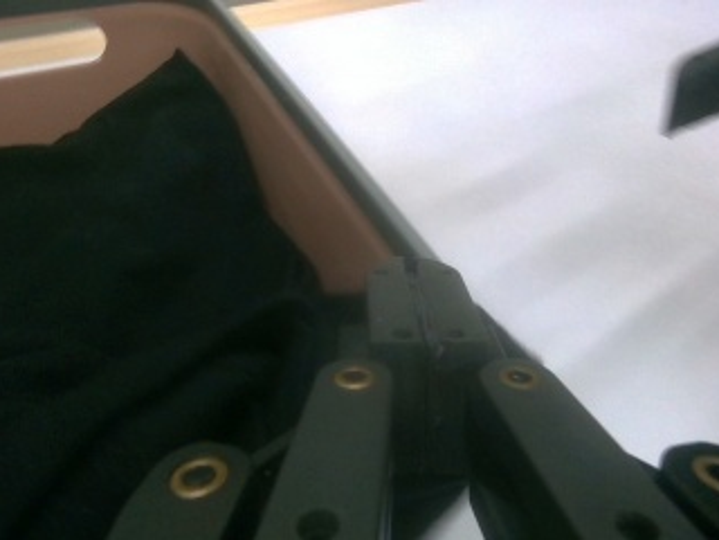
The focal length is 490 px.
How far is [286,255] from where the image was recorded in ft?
0.752

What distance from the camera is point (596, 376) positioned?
0.721ft

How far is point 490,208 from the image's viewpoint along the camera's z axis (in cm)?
29.0

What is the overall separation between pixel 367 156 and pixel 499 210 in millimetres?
90

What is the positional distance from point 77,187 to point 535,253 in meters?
0.239

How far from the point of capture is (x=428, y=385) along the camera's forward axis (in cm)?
8.0

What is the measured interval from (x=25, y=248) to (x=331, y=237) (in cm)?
13.9

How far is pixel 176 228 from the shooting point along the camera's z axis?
0.221 m

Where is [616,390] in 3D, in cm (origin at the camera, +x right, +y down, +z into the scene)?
(11.5, 5.4, 21.6)

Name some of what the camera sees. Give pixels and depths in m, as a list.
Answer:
- black cloth [55,280]: 0.202 m

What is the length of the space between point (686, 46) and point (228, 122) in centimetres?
45.8

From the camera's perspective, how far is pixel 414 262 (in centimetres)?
12.3

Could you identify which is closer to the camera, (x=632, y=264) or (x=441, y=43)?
(x=632, y=264)

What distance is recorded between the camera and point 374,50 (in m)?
0.406

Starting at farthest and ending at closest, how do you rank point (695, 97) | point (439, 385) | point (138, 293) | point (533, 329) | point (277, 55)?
1. point (277, 55)
2. point (533, 329)
3. point (138, 293)
4. point (695, 97)
5. point (439, 385)

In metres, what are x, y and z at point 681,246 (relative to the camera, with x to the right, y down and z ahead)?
(0.188, -0.014, 0.281)

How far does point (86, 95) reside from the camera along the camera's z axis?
0.267 m

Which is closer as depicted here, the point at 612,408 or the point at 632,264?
the point at 612,408
